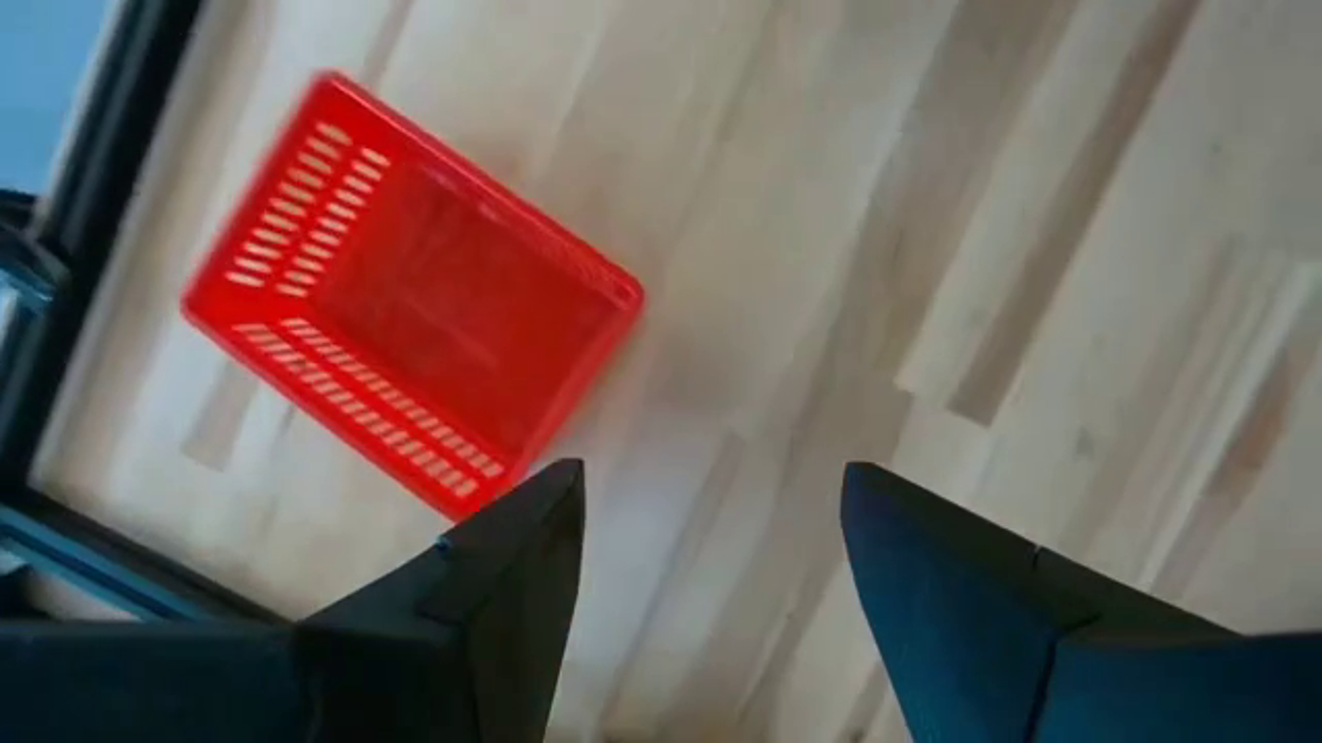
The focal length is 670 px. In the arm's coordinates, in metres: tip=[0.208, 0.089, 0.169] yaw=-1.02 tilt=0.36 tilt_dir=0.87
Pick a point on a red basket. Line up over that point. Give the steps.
Red basket: pixel (405, 298)
Where the gripper would land: (740, 416)
Error right in the image ≈ -0.152 m
Error up in the image ≈ 0.054 m
Image right, in the arm's axes = (cos(yaw), sin(yaw)) = (cos(-1.02), sin(-1.02)) = (0.523, -0.852)
Image up, in the arm's axes = (-sin(yaw), cos(yaw)) = (0.852, 0.523)
Move = error right × image right + error up × image up = -0.152 × (0.523, -0.852) + 0.054 × (0.852, 0.523) = (-0.033, 0.158) m
New position = tip + move = (0.208, 0.089) + (-0.033, 0.158) = (0.175, 0.247) m
Length of the move = √((-0.033)² + 0.158²) = 0.161 m
Lined up before the move (within 0.02 m)? 0.161 ≥ 0.02, so no
